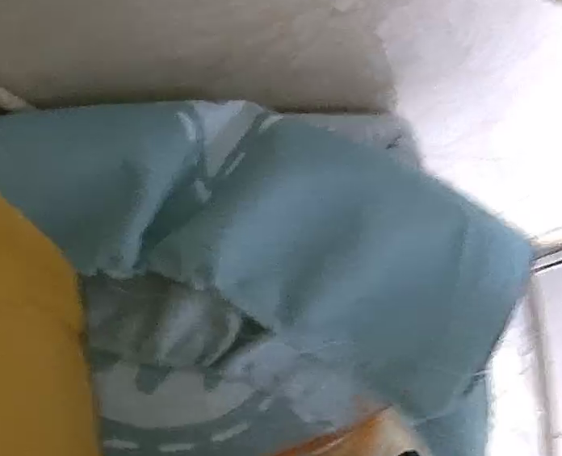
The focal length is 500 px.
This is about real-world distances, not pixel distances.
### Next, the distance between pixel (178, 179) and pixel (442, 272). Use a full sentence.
The real-world distance between pixel (178, 179) and pixel (442, 272) is approximately 11.4 cm.

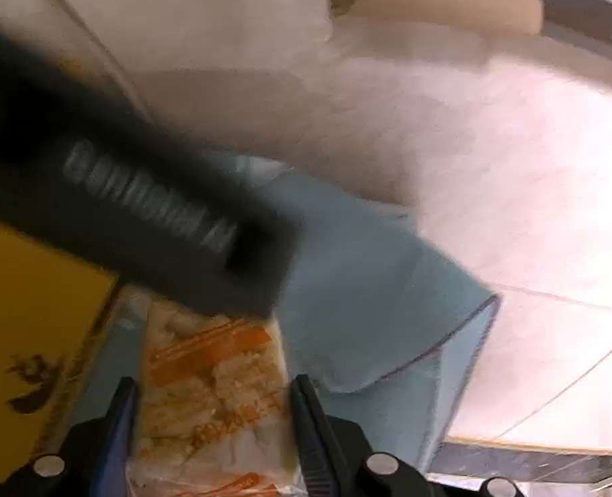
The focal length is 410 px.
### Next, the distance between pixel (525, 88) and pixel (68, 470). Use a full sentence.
The real-world distance between pixel (525, 88) and pixel (68, 470) is approximately 28.5 cm.

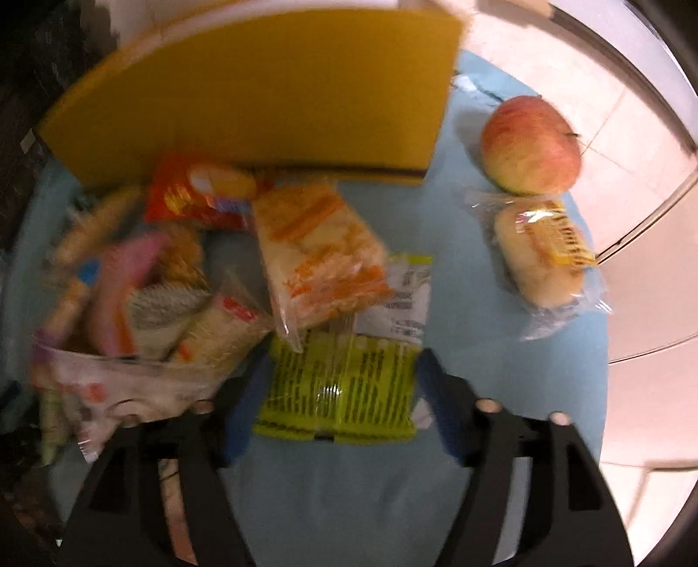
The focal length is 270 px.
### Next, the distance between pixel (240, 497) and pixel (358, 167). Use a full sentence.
The real-world distance between pixel (240, 497) and pixel (358, 167) is approximately 20.4 cm.

